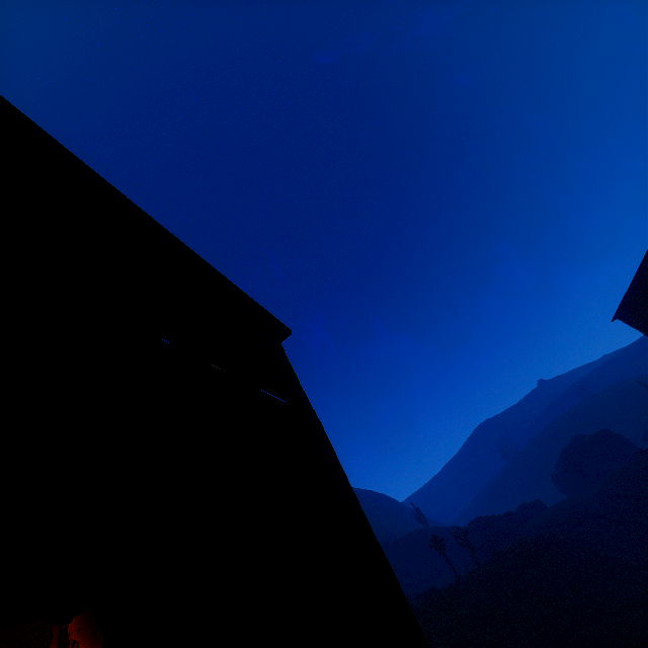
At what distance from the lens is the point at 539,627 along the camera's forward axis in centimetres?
1711

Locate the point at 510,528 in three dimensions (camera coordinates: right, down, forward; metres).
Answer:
(20.85, 22.77, 36.16)

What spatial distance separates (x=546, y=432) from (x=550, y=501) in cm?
1366

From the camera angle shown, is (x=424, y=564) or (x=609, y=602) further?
(x=424, y=564)

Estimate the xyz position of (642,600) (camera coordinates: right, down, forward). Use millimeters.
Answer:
(16800, 14610, 17094)

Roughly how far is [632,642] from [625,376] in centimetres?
8281

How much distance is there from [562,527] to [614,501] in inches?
213

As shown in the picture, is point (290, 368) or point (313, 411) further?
point (290, 368)

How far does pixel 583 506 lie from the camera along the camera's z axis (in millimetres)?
33438

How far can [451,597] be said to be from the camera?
21688mm

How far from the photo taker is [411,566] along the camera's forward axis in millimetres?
42594

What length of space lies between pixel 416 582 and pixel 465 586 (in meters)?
23.5

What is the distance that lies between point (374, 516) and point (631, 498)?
44485 mm

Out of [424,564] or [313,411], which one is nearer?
[313,411]

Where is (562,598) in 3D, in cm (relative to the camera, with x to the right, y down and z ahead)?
(1395, 1608, 1895)

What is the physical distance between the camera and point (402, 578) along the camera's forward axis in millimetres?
41812

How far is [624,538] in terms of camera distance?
27734 millimetres

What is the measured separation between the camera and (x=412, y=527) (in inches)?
2500

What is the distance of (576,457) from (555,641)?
34570 mm

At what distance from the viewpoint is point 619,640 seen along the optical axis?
1553cm

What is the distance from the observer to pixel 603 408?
5994cm

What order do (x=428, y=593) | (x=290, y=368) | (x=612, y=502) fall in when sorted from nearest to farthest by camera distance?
(x=290, y=368)
(x=428, y=593)
(x=612, y=502)

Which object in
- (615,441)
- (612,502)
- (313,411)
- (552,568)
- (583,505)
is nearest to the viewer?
(313,411)
